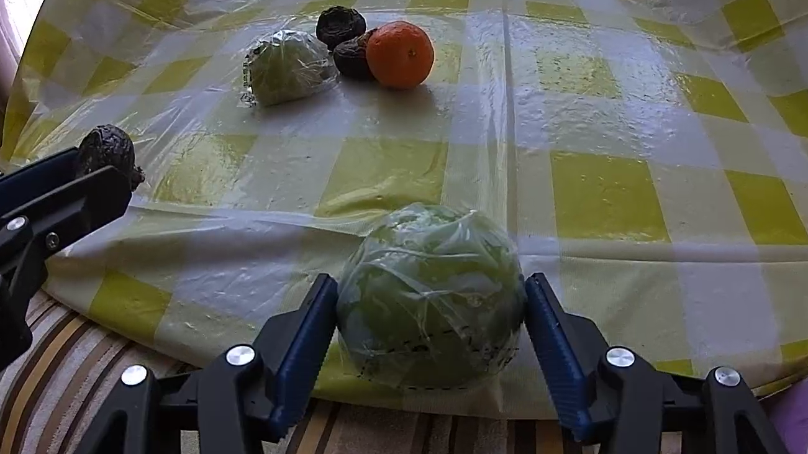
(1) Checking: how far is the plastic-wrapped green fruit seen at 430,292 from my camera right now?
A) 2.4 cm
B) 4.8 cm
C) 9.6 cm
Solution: C) 9.6 cm
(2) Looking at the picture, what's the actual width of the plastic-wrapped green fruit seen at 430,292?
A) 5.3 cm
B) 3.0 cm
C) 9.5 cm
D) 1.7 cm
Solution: A) 5.3 cm
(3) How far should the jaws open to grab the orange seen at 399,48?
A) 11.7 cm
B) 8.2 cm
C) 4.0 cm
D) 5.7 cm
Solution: C) 4.0 cm
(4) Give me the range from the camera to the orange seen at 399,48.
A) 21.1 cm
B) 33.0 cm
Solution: A) 21.1 cm
